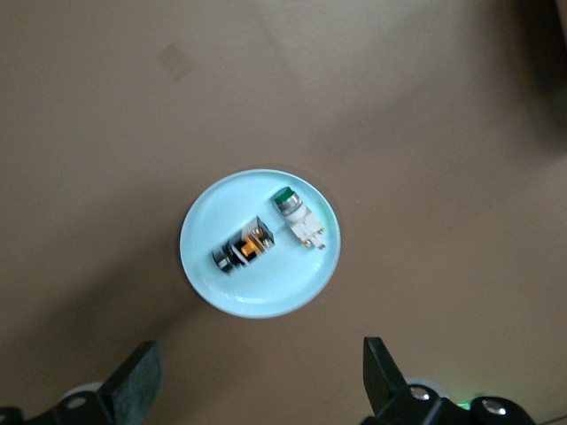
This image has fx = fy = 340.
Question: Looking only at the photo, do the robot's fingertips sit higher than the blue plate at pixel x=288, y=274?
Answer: No.

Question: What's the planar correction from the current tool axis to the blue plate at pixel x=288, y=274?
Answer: Right: 1 cm; down: 4 cm.

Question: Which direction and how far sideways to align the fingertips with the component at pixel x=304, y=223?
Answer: Right: 3 cm.

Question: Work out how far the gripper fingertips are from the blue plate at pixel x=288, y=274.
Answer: 27 cm.

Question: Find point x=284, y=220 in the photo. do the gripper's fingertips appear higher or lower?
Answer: Lower.

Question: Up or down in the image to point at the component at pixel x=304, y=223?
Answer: Up.

